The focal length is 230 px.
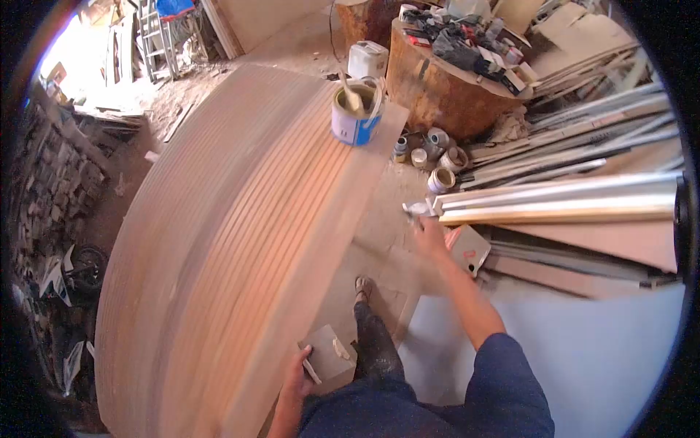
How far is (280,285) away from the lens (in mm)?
576

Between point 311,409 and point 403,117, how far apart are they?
37.03 inches

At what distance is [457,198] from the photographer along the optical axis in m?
1.364

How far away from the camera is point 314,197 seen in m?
0.652

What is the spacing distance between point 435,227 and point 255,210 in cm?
49.6

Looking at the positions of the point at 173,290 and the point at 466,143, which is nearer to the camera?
the point at 173,290

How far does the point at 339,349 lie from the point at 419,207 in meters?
1.185

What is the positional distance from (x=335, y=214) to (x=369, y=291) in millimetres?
714

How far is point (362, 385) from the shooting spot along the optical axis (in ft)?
1.529

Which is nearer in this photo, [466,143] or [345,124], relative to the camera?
[345,124]

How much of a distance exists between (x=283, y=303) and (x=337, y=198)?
1.104 ft

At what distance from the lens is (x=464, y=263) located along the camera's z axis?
1.136 meters

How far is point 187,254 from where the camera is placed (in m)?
0.565

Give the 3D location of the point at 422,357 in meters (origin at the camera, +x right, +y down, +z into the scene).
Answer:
(0.355, 0.626, 0.899)

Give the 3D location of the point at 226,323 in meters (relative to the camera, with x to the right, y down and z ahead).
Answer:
(-0.345, 0.277, 0.526)

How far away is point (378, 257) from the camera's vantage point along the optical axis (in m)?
1.396

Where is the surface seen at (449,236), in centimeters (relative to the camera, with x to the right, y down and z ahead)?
(60.0, 6.3, 123.1)

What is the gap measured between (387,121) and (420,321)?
3.309 feet

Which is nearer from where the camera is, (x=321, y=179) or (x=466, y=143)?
(x=321, y=179)

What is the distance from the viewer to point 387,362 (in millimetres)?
576

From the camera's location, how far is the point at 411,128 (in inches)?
55.00
